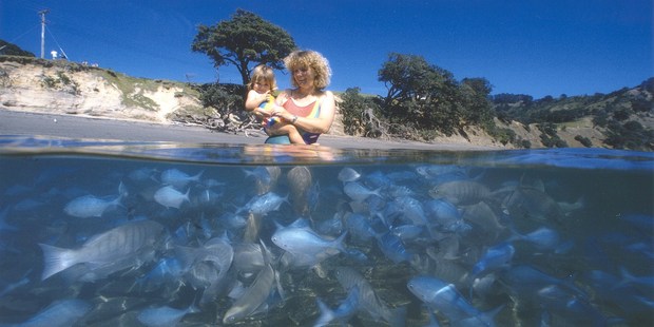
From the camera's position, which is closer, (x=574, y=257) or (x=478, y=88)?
(x=574, y=257)

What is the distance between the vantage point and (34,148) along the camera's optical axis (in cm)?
599

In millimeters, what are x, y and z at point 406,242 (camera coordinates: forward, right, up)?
(5379, 1223, -1207)

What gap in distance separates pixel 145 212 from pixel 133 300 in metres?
2.54

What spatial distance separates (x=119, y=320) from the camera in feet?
12.6

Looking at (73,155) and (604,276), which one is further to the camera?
(73,155)

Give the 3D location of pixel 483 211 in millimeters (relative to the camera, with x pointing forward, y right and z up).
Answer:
(5090, 2277, -698)

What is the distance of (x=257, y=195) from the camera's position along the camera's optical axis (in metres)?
4.58

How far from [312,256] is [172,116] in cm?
2547

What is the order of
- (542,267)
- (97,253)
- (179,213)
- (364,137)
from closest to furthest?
(97,253), (179,213), (542,267), (364,137)

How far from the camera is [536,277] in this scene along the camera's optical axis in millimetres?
3965

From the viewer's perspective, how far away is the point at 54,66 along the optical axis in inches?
1041

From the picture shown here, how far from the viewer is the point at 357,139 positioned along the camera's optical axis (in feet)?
91.6

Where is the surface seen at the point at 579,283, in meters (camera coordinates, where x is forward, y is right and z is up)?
(6.60, 4.76, -2.26)

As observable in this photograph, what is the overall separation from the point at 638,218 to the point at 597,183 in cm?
403

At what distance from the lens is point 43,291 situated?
4754 mm

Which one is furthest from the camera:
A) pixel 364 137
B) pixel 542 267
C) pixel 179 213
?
pixel 364 137

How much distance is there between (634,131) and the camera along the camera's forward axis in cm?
3747

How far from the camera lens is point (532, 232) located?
4.85 meters

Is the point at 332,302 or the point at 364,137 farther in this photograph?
the point at 364,137

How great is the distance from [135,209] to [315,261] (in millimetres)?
3830

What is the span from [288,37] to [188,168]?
91.0 feet

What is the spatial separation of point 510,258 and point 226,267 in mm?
3132
